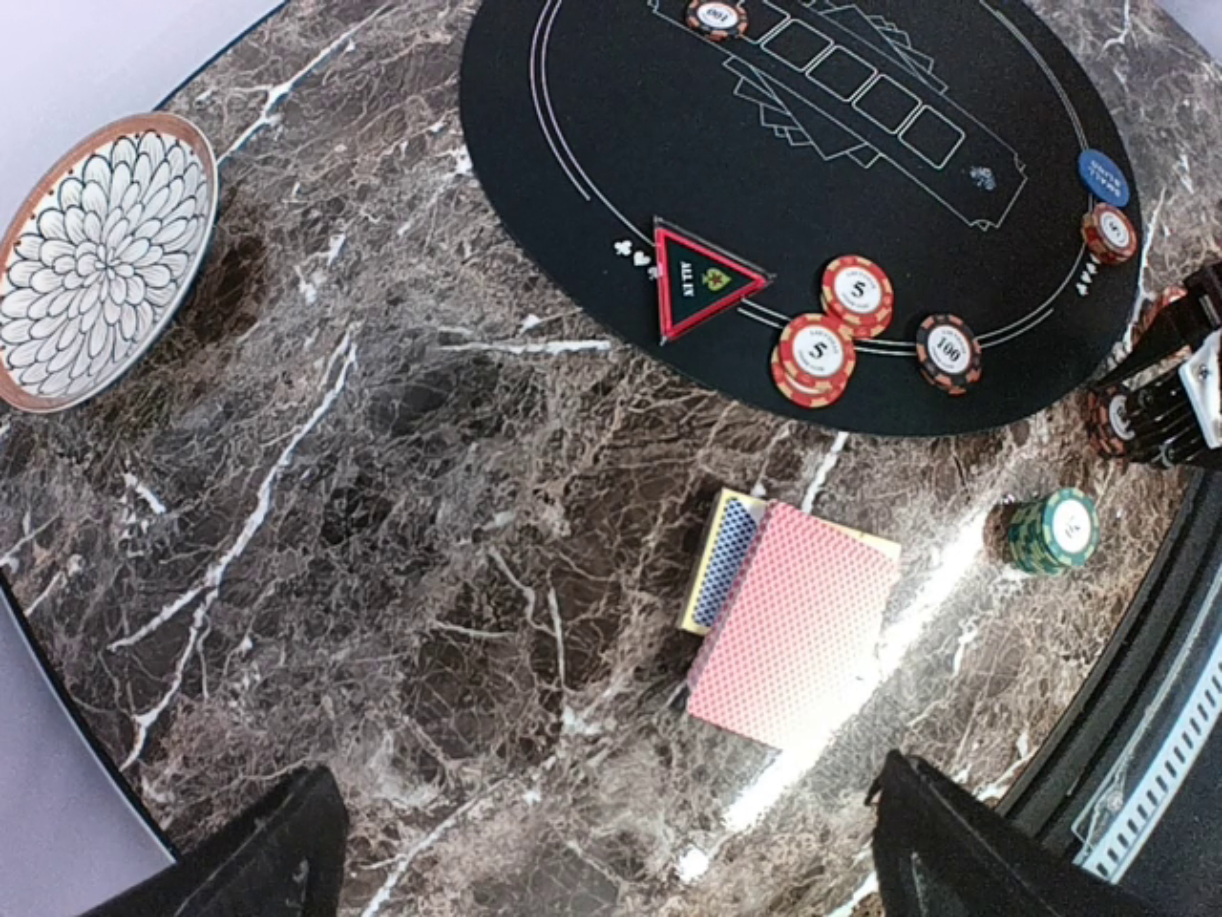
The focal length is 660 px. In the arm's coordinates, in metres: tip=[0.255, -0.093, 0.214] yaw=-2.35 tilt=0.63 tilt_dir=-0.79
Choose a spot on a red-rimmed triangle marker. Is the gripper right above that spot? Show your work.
Red-rimmed triangle marker: pixel (707, 281)
Where the gripper would land: (603, 674)
Error right in the picture: about 0.054 m
Error up in the picture: about 0.188 m
Picture right, in the arm's axes = (cos(yaw), sin(yaw)) = (cos(-2.35), sin(-2.35)) = (-0.703, -0.711)
Picture up, in the arm's axes = (-sin(yaw), cos(yaw)) = (0.711, -0.703)
Move = error right * picture right + error up * picture up = 0.054 * (-0.703, -0.711) + 0.188 * (0.711, -0.703) = (0.096, -0.171) m
New position = tip + move = (0.255, -0.093) + (0.096, -0.171) = (0.351, -0.264) m
Length of the move = sqrt(0.096^2 + (-0.171)^2) = 0.196 m
Lined up (within 0.02 m)? 0.196 >= 0.02, so no
